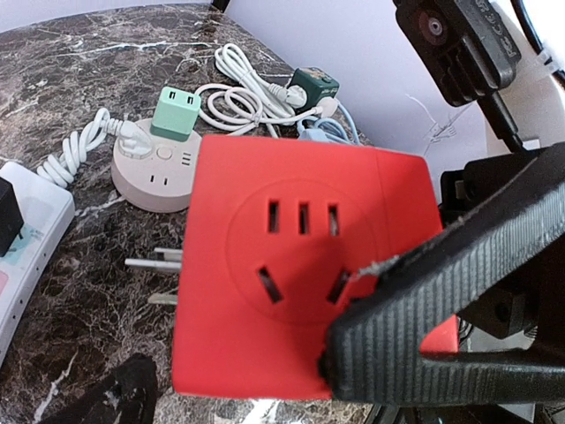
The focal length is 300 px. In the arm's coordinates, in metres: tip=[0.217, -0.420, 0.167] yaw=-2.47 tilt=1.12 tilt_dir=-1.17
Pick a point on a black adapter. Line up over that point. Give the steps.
Black adapter: at (11, 215)
Going straight down, the gripper lands at: (282, 373)
Gap right in the picture ≈ -0.151 m
Gap up in the picture ≈ 0.077 m
Picture right, in the arm's axes = (cos(yaw), sin(yaw)) = (cos(-2.47), sin(-2.47)) = (-0.783, -0.622)
Picture up, in the arm's axes = (-sin(yaw), cos(yaw)) = (0.622, -0.783)
Move = gap right × picture right + gap up × picture up = -0.151 × (-0.783, -0.622) + 0.077 × (0.622, -0.783) = (0.166, 0.034) m
New position = tip + move = (0.217, -0.420) + (0.166, 0.034) = (0.383, -0.386) m
Distance to move = √(0.166² + 0.034²) = 0.169 m
Lined up to begin with (within 0.02 m)? 0.169 ≥ 0.02, so no
